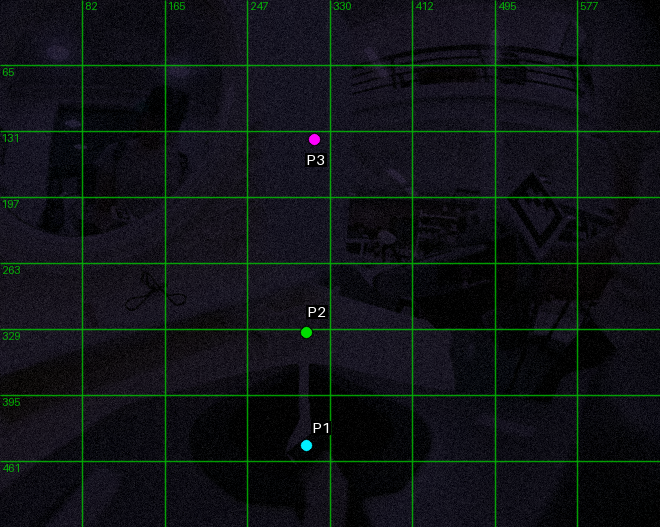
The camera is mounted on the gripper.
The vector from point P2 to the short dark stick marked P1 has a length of 16.3cm.
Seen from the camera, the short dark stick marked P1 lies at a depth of 12.9cm.
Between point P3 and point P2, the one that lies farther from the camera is point P3.
